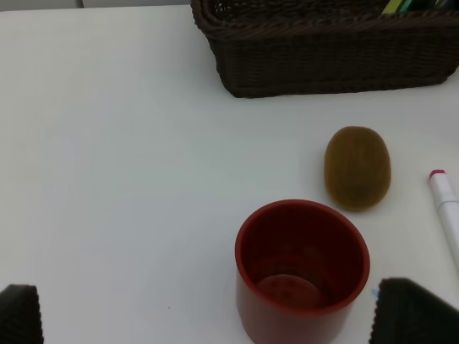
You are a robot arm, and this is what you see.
Is the kiwi found on the right side of the jaws from the camera's view? -> Yes
Do the fingers need to come up or go down in the wrist cam's view to aim at the dark basket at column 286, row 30? Tell me briefly. -> Should be up.
On which side, left or right, of the fingers is the dark basket? Tell me briefly. -> Right, I think.
